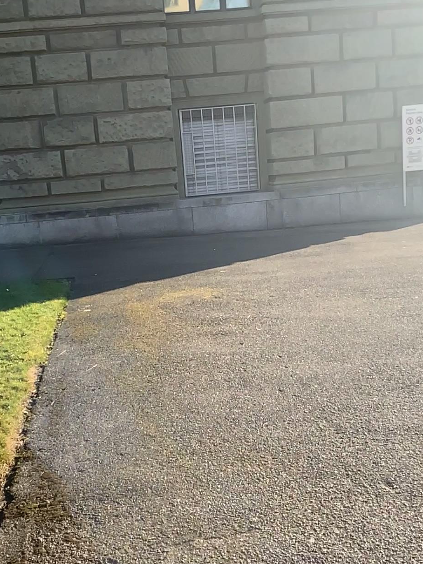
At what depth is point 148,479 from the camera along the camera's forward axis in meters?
3.21

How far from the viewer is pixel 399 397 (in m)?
3.93

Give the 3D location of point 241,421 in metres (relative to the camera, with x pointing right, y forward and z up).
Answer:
(0.16, 3.78, -0.73)

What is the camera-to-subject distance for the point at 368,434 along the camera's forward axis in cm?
351

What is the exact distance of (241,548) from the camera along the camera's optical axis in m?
2.63

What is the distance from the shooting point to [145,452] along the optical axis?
349 cm

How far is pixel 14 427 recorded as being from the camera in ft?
12.5

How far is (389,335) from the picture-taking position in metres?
5.00

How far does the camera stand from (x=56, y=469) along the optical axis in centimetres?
336

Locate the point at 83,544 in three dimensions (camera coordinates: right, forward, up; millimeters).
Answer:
(-486, 2720, -999)

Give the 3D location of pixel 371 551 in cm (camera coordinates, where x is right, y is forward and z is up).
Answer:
(57, 256, -96)

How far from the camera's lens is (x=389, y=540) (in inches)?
103
